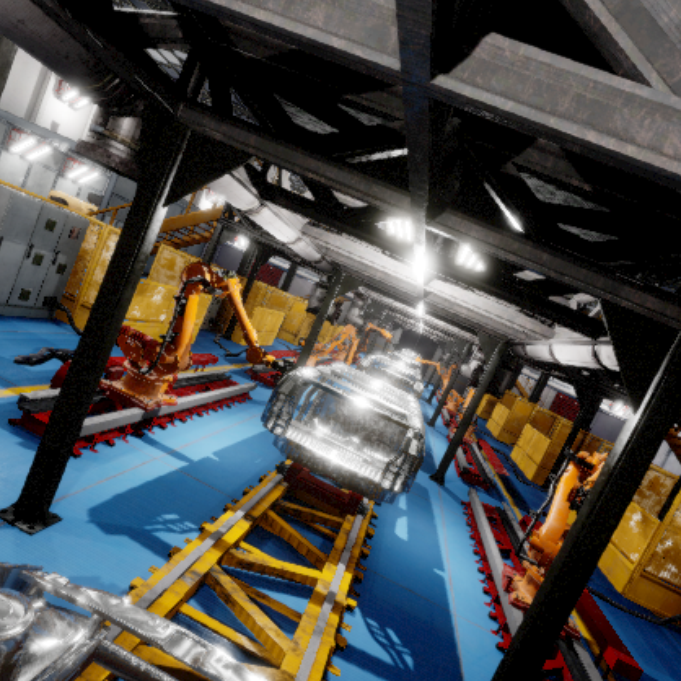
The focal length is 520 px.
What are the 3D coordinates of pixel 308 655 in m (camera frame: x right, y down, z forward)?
(-0.23, 2.28, 3.63)

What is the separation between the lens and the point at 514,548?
8.41m

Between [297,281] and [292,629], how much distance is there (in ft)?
170

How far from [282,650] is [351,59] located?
12.4ft

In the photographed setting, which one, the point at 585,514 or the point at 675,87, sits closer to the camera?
the point at 675,87

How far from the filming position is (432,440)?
54.4 ft

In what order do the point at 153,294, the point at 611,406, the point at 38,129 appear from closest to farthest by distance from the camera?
the point at 153,294, the point at 38,129, the point at 611,406

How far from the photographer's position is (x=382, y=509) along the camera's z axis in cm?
818

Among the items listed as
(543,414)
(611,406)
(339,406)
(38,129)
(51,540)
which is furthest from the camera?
(611,406)

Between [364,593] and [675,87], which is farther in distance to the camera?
[364,593]

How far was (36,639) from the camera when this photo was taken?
2.16 metres

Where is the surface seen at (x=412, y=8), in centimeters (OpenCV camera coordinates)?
(18, -84, 138)

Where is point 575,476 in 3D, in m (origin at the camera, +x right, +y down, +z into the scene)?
(2.78, 1.63, 6.17)

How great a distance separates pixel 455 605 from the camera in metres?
6.03

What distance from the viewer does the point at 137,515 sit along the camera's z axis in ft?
16.2

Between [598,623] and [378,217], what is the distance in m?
5.13

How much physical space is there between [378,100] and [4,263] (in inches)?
317

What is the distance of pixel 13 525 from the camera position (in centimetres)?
401

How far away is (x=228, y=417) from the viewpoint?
9389 mm

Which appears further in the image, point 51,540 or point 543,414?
point 543,414

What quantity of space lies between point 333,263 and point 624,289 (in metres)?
7.64

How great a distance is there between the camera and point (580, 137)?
5.39ft

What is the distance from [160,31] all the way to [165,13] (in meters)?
0.11
